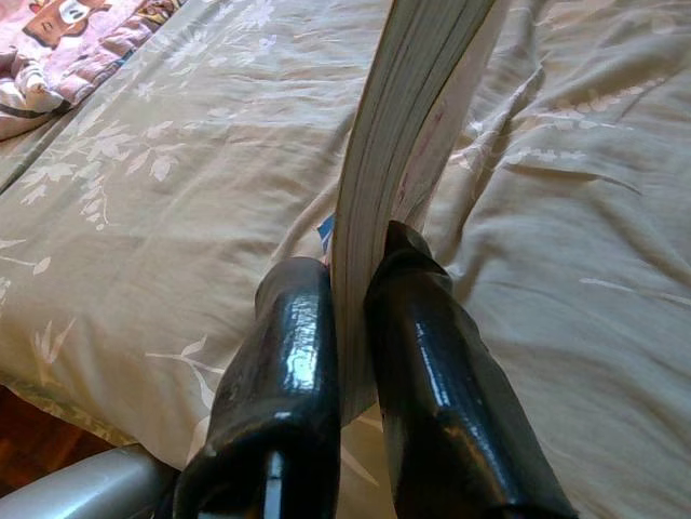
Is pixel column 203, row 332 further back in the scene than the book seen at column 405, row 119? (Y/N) Y
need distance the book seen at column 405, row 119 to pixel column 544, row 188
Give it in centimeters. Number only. 27.0
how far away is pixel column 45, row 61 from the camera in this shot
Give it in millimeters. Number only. 686
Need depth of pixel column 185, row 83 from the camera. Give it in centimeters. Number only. 56.0
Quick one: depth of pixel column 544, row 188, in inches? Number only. 11.7
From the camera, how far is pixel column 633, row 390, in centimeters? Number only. 21.7
